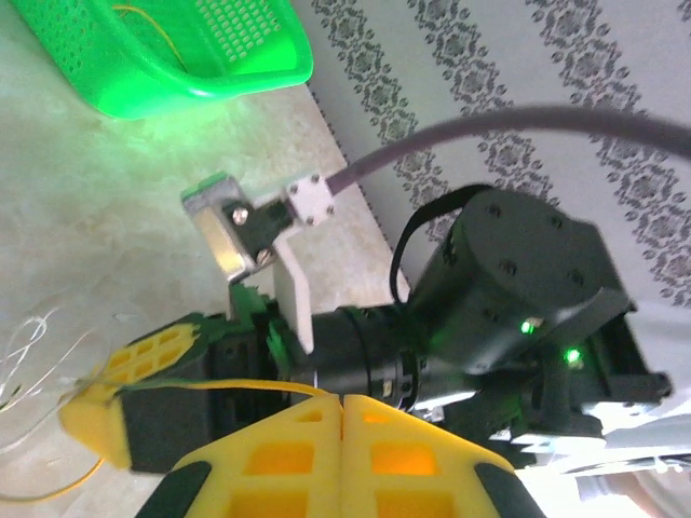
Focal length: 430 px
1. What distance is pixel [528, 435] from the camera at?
201 mm.
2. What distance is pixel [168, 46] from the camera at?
415 mm.
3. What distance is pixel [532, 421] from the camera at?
201 mm.
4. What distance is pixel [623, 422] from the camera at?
227 mm.
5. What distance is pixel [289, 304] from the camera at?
182 mm.
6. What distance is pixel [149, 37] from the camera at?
399 mm.
